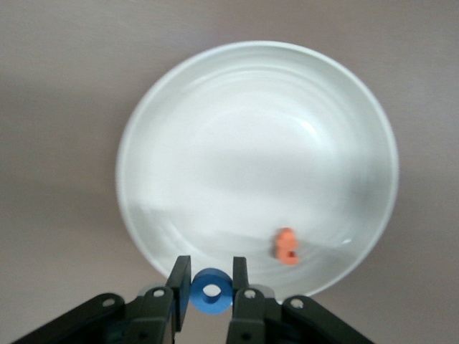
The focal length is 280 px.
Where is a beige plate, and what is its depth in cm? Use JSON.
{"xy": [180, 94], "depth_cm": 19.1}
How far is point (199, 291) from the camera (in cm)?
14.9
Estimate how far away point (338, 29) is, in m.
0.193
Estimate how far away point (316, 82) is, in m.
0.191
